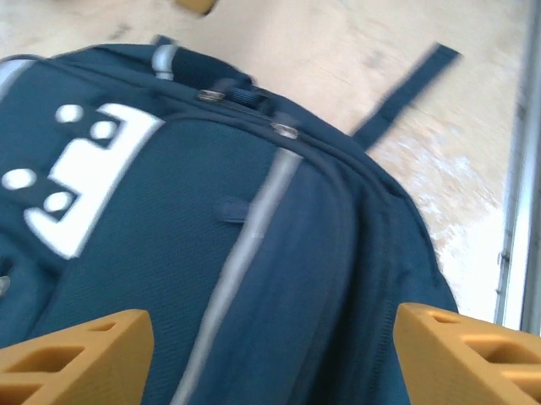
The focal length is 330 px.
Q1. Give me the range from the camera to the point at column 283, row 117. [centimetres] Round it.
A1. 22 centimetres

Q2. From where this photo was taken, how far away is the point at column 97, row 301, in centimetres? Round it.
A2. 18 centimetres

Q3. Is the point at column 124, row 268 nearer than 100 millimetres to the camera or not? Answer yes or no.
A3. no

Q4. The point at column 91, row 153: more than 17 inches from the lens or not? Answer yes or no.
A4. no

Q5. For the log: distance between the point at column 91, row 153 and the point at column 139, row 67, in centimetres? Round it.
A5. 10 centimetres

